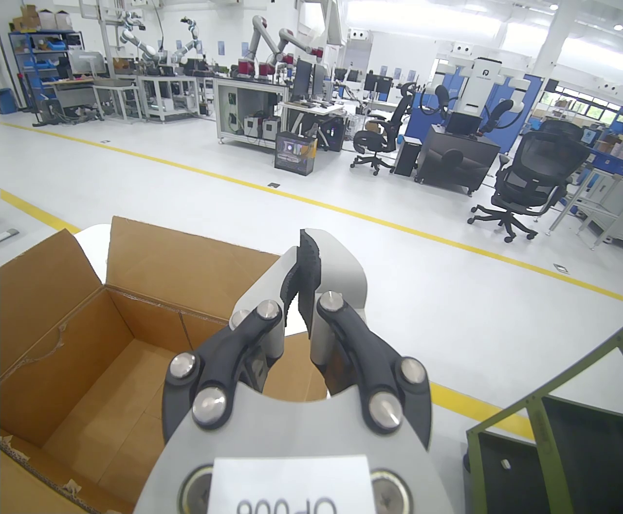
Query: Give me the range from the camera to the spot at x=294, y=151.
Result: about 2.88 m
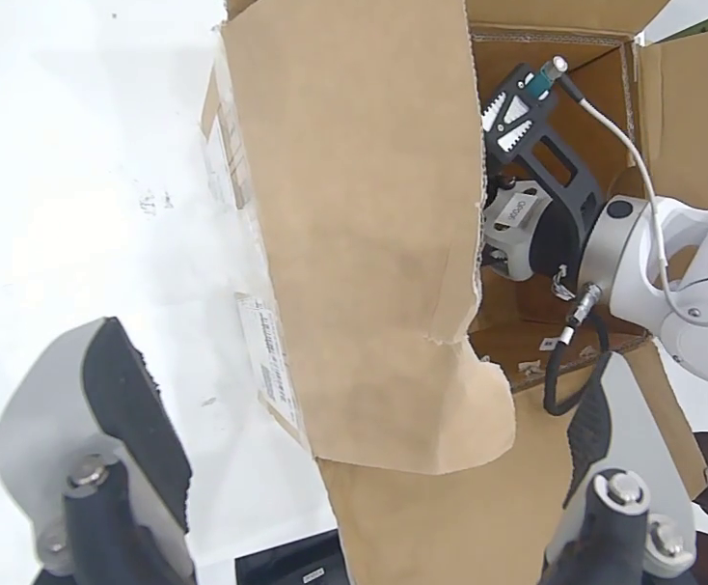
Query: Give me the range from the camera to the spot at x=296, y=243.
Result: about 0.23 m
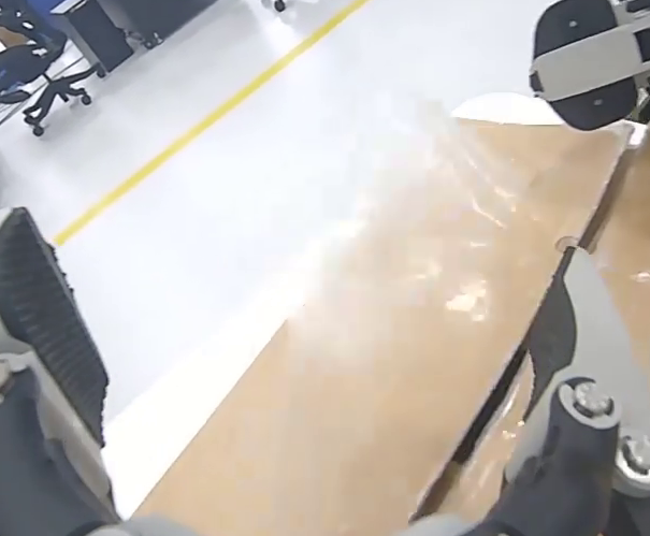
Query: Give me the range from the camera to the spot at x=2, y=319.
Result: about 0.08 m
